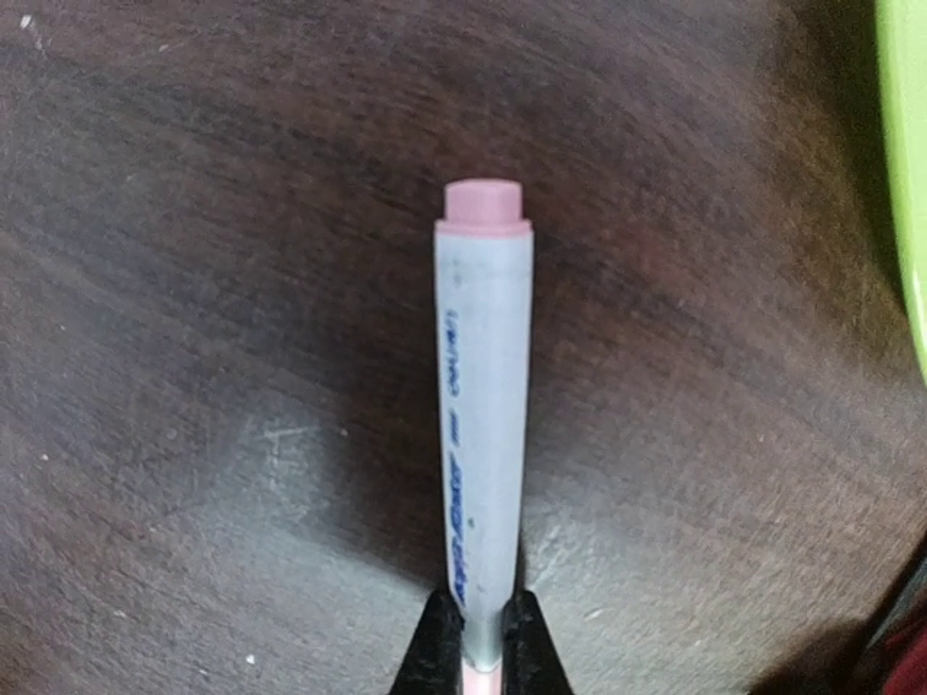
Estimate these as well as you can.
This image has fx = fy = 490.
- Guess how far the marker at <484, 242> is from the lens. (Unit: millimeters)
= 63
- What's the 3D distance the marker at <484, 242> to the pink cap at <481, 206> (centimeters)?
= 0.5
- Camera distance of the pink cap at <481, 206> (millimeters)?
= 64
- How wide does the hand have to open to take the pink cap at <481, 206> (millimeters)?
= 10
